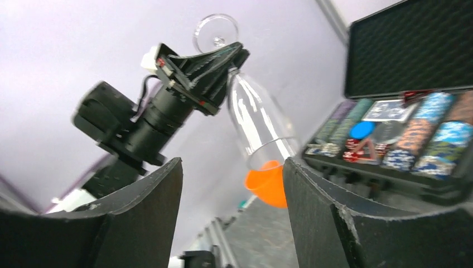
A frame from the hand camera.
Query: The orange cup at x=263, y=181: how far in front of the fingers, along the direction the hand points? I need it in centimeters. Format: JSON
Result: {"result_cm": 14.6}
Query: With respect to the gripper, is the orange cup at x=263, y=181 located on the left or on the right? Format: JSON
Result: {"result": "right"}
